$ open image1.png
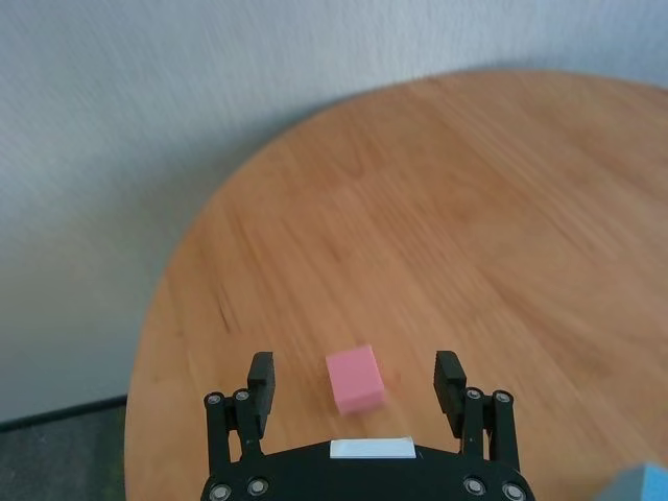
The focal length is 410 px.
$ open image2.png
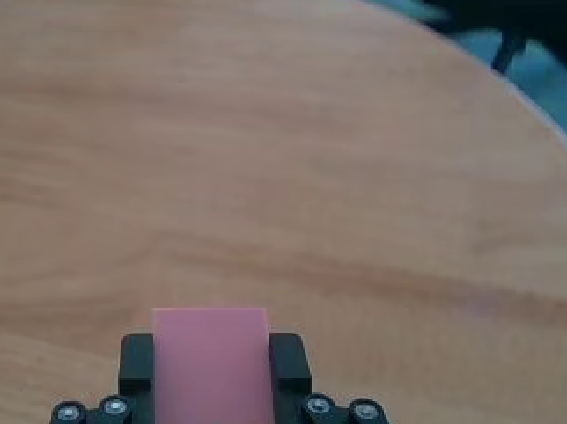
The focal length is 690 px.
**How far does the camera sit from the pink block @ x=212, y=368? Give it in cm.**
about 17.7 centimetres

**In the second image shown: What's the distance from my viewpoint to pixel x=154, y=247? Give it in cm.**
about 35.2 centimetres

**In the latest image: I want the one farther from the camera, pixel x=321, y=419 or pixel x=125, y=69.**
pixel x=125, y=69

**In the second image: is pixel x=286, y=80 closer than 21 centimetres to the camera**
nope

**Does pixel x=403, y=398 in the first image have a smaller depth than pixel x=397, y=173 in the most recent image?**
yep

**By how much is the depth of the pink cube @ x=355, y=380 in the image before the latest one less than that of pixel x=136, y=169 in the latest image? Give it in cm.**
13.4 centimetres

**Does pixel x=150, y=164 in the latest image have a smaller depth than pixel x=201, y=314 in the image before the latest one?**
nope

